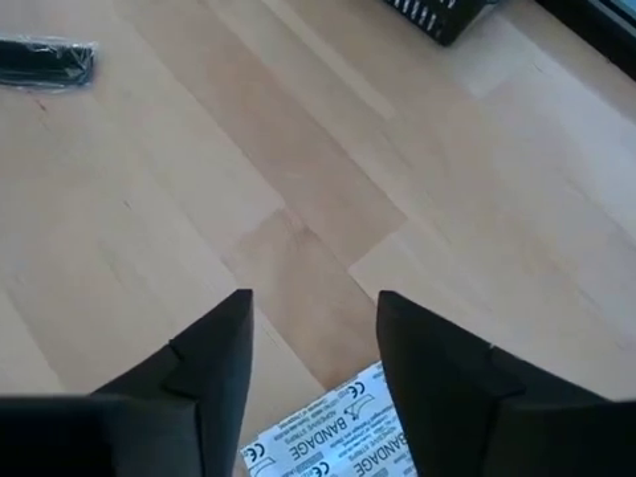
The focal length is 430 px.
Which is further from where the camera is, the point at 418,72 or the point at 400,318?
the point at 418,72

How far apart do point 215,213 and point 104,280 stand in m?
0.07

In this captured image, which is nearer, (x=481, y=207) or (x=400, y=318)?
(x=400, y=318)

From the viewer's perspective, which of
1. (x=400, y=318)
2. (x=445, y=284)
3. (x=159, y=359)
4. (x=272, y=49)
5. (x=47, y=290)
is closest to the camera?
(x=159, y=359)

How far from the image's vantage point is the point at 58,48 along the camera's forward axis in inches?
9.63

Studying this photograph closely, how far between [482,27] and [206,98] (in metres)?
0.20

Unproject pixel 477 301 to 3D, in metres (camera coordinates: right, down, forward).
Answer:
(0.082, 0.033, 0.232)

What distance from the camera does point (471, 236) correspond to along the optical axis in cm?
24.5

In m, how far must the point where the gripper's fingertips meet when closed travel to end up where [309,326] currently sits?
0.11

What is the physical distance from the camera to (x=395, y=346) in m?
0.10

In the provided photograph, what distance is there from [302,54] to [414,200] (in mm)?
116

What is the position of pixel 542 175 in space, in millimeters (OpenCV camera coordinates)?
(132, -37, 266)

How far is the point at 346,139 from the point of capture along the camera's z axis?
10.02 inches

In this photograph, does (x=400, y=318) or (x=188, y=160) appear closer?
(x=400, y=318)

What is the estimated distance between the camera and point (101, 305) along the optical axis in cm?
20.1

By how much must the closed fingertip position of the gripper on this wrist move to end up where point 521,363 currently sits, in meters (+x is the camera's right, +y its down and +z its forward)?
(0.033, 0.002, -0.037)

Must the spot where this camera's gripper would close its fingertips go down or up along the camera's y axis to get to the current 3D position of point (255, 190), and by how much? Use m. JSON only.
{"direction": "up", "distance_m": 0.045}

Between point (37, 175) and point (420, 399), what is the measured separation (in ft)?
0.74

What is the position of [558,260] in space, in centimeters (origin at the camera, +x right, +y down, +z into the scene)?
(13.1, 1.2, 24.8)

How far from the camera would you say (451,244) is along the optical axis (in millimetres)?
241

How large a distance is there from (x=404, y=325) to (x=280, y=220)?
0.486 feet

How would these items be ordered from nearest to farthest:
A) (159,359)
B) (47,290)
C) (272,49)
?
(159,359) < (47,290) < (272,49)

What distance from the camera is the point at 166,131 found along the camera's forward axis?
238 millimetres

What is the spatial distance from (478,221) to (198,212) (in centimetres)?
15.5

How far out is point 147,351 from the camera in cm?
19.7

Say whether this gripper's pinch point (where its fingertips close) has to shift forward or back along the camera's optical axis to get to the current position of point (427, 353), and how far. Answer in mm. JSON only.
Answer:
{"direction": "back", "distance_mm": 29}

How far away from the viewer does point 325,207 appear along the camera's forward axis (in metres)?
0.24
